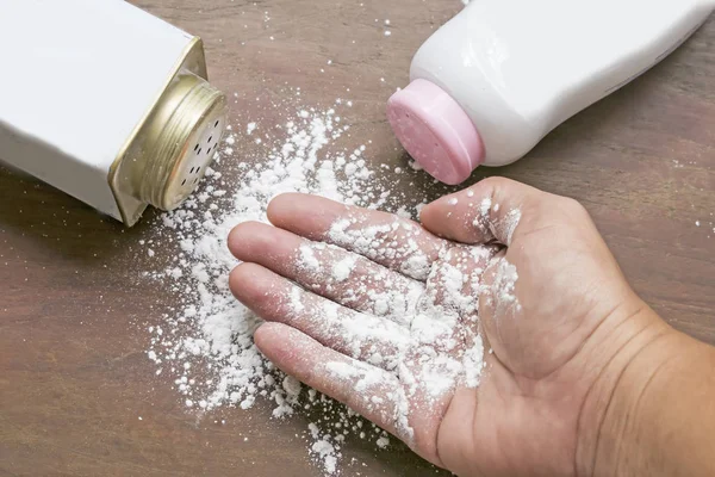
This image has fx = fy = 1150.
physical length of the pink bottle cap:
42 mm
